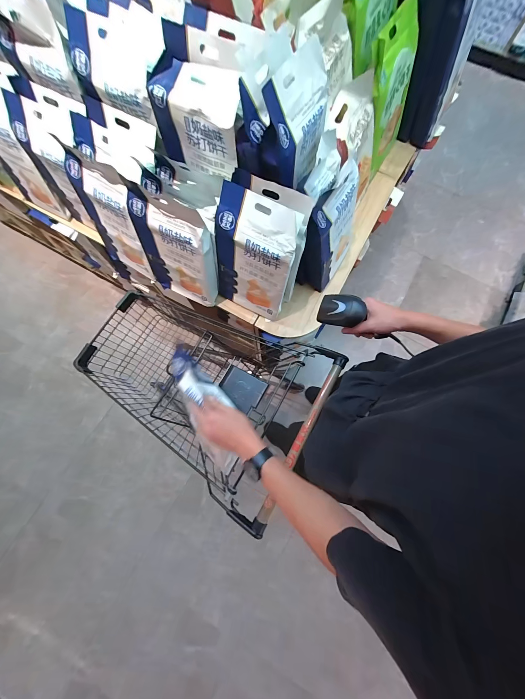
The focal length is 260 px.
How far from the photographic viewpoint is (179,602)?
1229mm

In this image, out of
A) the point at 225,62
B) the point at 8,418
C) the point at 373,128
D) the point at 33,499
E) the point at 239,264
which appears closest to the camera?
the point at 225,62

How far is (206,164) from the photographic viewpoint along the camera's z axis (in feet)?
2.08

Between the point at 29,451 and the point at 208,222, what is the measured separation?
167.1 centimetres

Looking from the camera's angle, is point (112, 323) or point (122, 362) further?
point (122, 362)

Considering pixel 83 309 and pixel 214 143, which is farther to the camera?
pixel 83 309

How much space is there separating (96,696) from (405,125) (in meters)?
2.78

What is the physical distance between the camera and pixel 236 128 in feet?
1.77

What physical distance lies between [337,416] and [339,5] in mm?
1002

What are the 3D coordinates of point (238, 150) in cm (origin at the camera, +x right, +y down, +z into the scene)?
(-5.0, -43.5, 56.0)

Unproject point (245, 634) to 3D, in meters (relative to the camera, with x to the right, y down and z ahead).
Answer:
(-0.077, 1.333, 1.202)

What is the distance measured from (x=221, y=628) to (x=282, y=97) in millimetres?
1935

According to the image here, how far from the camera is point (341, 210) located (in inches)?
26.08

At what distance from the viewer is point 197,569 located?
123.0 cm

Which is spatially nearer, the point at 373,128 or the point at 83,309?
the point at 373,128

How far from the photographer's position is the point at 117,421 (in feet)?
4.88

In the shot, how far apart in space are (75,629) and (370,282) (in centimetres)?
247.5

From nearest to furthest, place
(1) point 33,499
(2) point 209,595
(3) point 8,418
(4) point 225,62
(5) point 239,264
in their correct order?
1. (4) point 225,62
2. (5) point 239,264
3. (2) point 209,595
4. (1) point 33,499
5. (3) point 8,418

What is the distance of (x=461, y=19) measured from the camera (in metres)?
0.79

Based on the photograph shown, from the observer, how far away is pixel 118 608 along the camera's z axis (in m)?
1.37

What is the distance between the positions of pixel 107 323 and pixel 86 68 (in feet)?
2.09

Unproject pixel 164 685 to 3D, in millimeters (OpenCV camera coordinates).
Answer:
(-454, 1579, 1220)

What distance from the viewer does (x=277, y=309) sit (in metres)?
0.78
